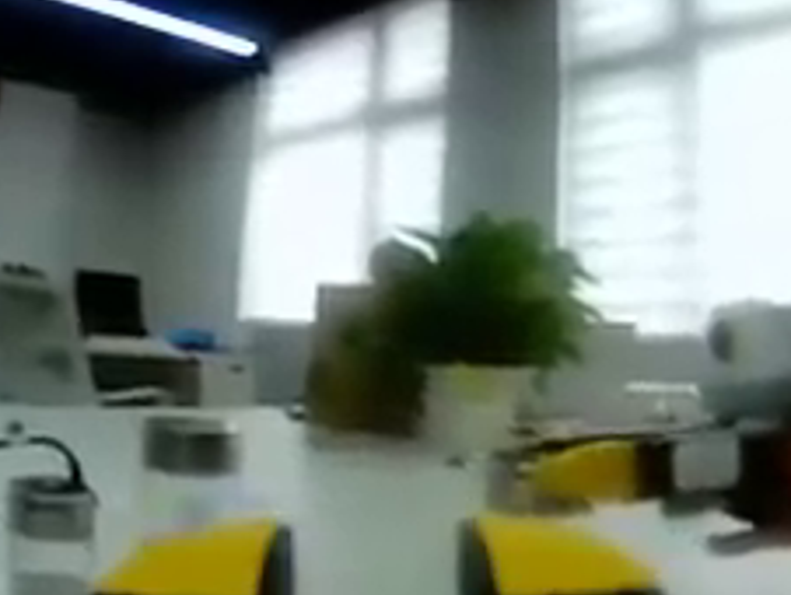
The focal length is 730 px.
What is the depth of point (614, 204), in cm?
277.3
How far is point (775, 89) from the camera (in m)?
2.321
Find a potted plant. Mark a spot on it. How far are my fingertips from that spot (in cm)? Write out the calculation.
Where the fingertips would meet: at (360, 484), depth ≈ 12.4 cm
Potted plant: at (481, 313), depth ≈ 109.4 cm
Forward = object depth − fingertip depth = 109.4 − 12.4 = 97.0 cm
Right of the fingertips ≈ 16.4 cm
Down from the fingertips ≈ 11.8 cm
Straight-line distance = √(forward² + right² + down²) = √(97.0² + 16.4² + 11.8²) = 99.1 cm
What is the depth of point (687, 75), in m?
2.605
